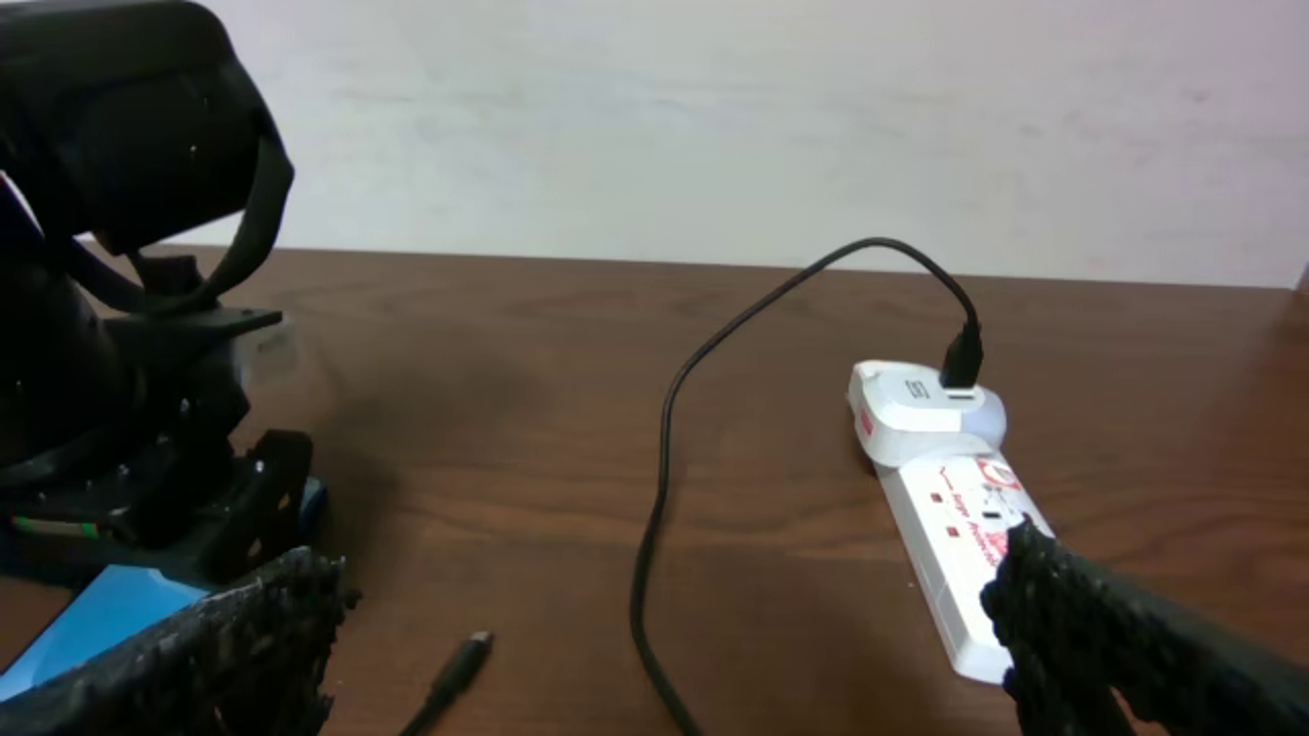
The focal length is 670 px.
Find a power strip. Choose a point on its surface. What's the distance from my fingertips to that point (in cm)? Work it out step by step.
Where the fingertips would meet: pixel (647, 608), depth ≈ 9.5 cm
Power strip: pixel (929, 430), depth ≈ 32.6 cm
Ahead = object depth - fingertip depth = 32.6 - 9.5 = 23.1 cm
Right of the fingertips ≈ 13.9 cm
Down from the fingertips ≈ -0.3 cm
Straight-line distance = √(ahead² + right² + down²) = √(23.1² + 13.9² + (-0.3)²) = 27.0 cm
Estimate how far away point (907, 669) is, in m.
0.263
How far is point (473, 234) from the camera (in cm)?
60.8
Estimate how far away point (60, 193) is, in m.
0.181
